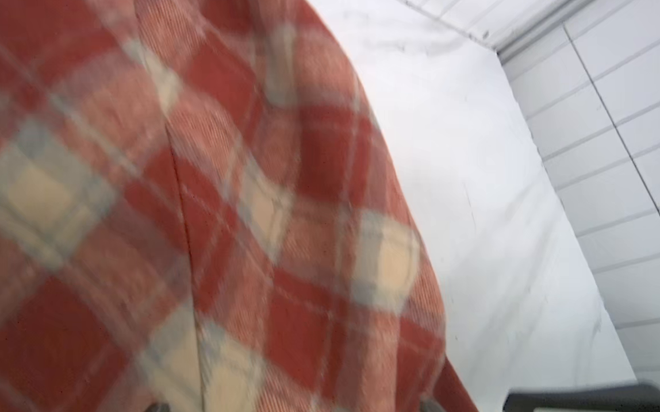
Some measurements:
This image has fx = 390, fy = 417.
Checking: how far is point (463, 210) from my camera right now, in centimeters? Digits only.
46.1

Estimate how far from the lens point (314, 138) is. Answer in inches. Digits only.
9.2

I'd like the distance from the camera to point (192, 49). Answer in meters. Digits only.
0.212

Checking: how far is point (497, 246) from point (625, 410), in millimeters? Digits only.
259

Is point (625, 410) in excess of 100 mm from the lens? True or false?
True

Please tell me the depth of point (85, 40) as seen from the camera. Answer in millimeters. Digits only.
155

